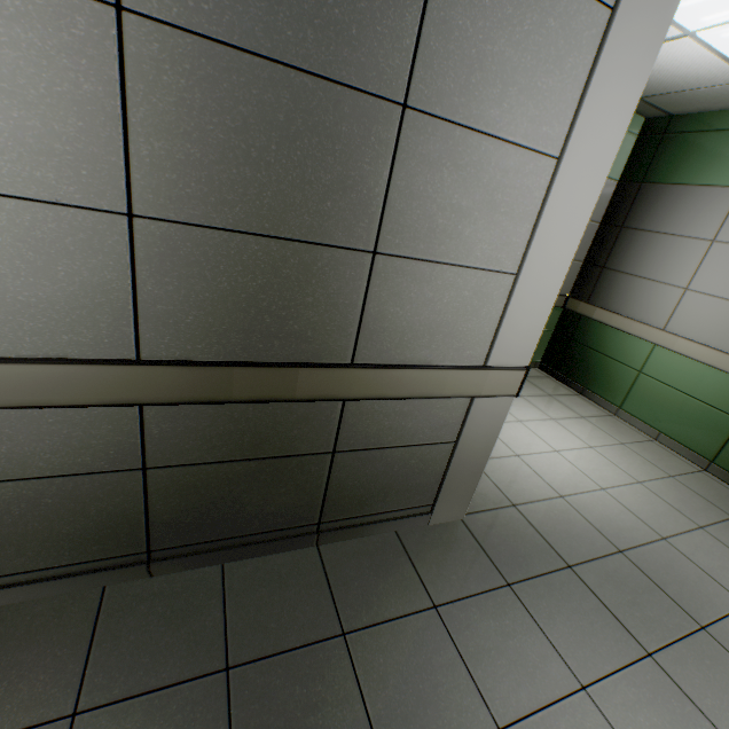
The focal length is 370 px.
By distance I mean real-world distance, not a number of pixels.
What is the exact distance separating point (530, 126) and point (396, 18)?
2.11 feet

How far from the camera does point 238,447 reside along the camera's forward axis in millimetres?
1611

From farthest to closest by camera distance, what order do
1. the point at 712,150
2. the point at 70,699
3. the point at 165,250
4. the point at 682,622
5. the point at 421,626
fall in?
the point at 712,150, the point at 682,622, the point at 421,626, the point at 70,699, the point at 165,250

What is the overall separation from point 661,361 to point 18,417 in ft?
17.6

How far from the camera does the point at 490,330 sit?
1.83 meters

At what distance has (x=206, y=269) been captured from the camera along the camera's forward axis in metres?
1.25

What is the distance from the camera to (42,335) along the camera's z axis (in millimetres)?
1160

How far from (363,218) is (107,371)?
1.04 m

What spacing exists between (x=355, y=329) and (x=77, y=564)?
1576 millimetres

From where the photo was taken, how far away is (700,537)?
280 centimetres

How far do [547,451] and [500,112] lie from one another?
9.89 ft

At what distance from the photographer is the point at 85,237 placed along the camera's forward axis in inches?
42.8

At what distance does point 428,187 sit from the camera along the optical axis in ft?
4.57

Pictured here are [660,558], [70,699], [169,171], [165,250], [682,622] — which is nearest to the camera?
[169,171]

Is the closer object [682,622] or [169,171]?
[169,171]

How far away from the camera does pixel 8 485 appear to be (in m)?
1.33

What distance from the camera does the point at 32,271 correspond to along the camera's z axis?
42.4 inches

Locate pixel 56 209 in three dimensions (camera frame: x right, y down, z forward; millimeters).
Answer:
(-871, -439, 1035)

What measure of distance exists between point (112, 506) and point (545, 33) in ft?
8.00

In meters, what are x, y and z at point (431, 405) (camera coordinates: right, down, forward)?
(0.35, 0.21, 1.92)

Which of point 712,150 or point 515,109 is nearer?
point 515,109

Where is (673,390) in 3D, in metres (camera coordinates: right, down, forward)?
(3.37, 0.28, 4.02)

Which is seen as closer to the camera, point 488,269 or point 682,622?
point 488,269
